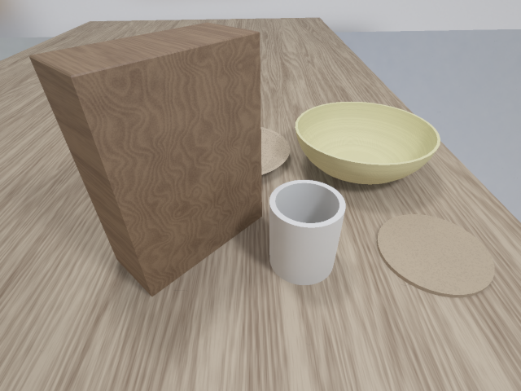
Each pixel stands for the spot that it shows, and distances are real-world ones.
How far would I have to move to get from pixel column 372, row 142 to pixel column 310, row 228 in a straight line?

Around 264 mm.

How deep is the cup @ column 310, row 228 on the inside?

Around 65 mm.

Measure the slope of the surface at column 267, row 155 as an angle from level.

Around 2 degrees.

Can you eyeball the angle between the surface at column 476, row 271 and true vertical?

Around 90 degrees.

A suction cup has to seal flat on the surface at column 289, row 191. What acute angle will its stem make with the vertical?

Around 90 degrees.

